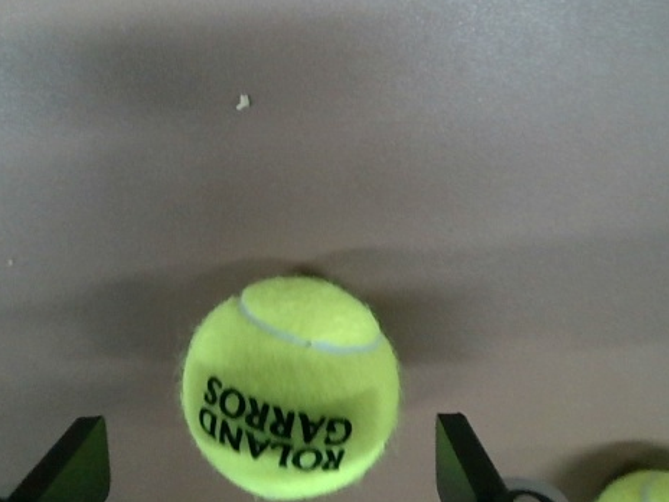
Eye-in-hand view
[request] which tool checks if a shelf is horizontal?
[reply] A spirit level
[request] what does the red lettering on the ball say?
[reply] It's black, and says ROLAND GARROS
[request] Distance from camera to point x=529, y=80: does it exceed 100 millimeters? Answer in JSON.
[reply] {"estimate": true}
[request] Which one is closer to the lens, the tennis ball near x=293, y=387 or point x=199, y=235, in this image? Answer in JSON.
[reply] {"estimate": "tennis ball near x=293, y=387"}
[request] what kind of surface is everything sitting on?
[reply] A plain, smooth greyish surface
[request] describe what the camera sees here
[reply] A yellow-green tennis ball printed with ROLAND GARROS sits between two dark gripper fingers, its text upside down in the view. Part of a similar ball and a grey rounded object show at the bottom right edge. The rest is a mostly bare surface with soft shadows and a small pale speck.
